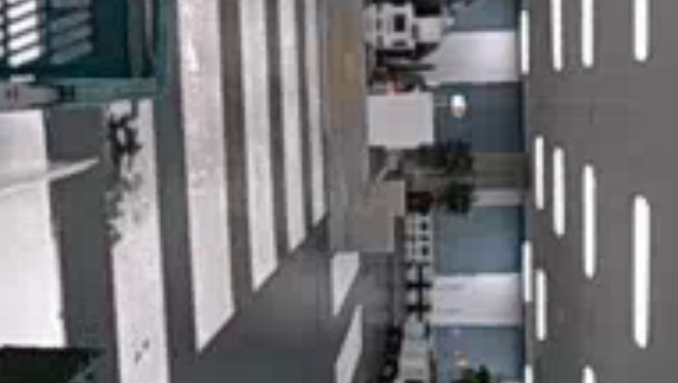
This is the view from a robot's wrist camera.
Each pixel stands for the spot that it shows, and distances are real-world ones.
point column 644, row 324 / point column 285, row 23 distance:
3.8 m
more distant: point column 285, row 23 or point column 253, row 12:
point column 285, row 23
point column 644, row 324 depth:
6.2 m
point column 253, row 12–point column 104, row 125 distance:
2.0 m
camera depth of point column 104, row 125:
2.4 m
nearer of point column 118, row 182 and point column 452, row 345:
point column 118, row 182
point column 115, row 214 camera range:
2.5 m
Euclidean distance point column 118, row 182 to point column 115, row 214:
0.1 m
